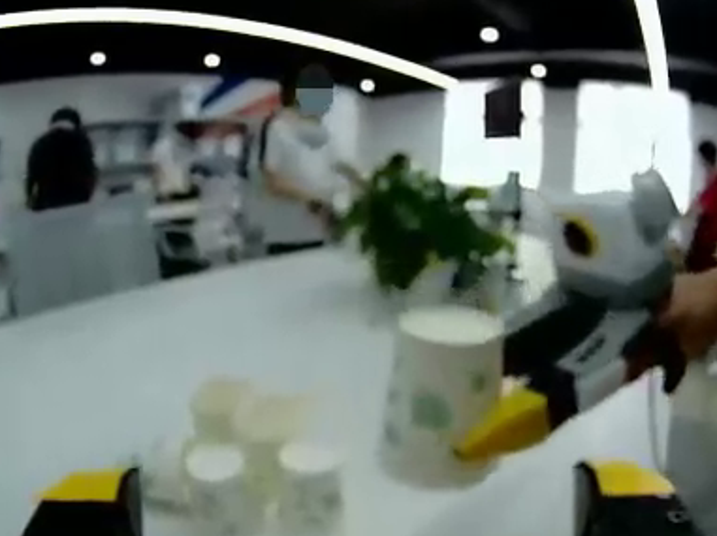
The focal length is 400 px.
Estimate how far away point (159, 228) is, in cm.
259.4
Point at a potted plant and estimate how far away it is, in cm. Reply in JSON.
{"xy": [413, 222], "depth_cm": 75.5}
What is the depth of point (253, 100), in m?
4.90
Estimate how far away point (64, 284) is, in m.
0.89
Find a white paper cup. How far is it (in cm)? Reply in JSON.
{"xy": [313, 499], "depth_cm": 30.2}
